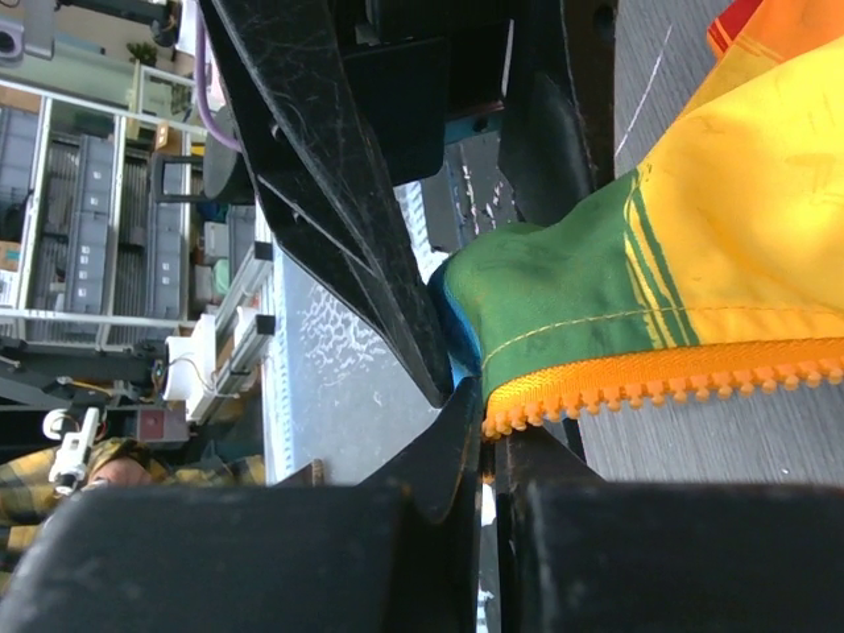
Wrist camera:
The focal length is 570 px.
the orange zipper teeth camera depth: 0.10 m
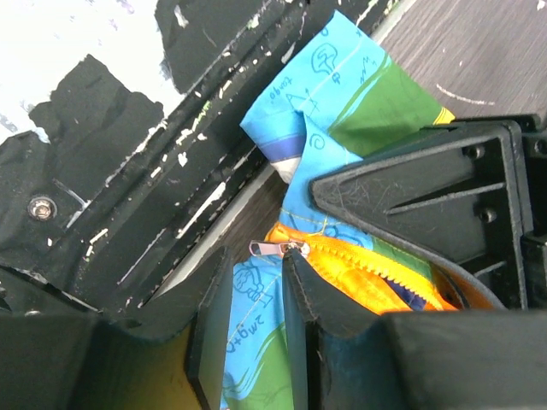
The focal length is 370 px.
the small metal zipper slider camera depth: 0.18 m
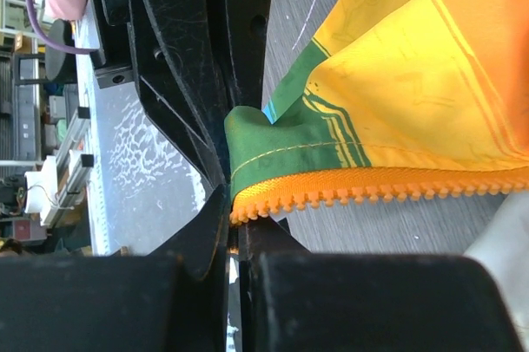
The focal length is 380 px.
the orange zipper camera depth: 0.10 m
